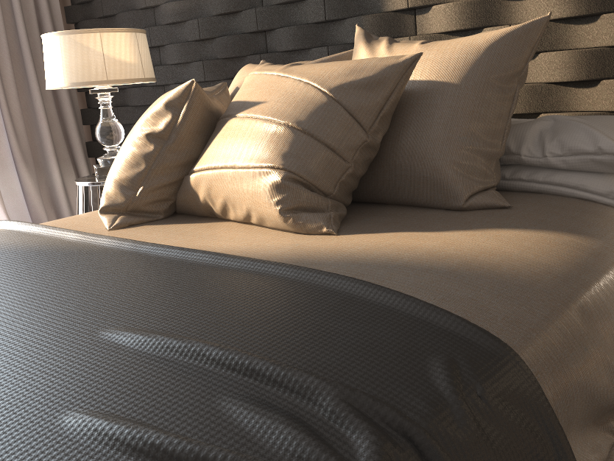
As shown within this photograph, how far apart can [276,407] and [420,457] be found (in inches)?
6.6

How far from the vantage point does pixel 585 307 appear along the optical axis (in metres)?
1.11

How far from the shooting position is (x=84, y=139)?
4.06 metres

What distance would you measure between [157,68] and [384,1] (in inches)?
57.6

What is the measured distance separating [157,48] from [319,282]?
2.72 meters

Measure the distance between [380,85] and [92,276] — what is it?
2.60ft

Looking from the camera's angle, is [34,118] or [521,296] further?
[34,118]

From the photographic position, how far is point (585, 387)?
101 cm

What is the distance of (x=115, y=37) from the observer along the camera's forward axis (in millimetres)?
2732

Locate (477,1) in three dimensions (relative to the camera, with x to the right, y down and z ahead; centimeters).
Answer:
(59, -79, 217)

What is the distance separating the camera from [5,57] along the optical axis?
3.68 metres

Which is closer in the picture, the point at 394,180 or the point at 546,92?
the point at 394,180

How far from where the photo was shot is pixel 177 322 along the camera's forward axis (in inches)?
38.3

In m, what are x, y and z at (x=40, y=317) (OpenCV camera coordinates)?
(-0.42, 0.14, 1.06)

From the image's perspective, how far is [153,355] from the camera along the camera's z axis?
2.87 feet

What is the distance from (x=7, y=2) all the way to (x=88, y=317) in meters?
3.35

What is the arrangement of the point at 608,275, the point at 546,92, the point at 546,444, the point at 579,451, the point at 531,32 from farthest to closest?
the point at 546,92, the point at 531,32, the point at 608,275, the point at 579,451, the point at 546,444

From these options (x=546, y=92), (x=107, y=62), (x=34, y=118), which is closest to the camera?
(x=546, y=92)

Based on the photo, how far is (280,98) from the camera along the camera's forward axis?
160 centimetres

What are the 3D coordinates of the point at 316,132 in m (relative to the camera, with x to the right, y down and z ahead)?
(0.02, -0.23, 1.53)

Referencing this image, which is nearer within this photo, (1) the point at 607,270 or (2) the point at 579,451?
(2) the point at 579,451

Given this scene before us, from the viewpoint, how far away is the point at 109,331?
963 millimetres

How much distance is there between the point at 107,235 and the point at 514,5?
4.89 feet
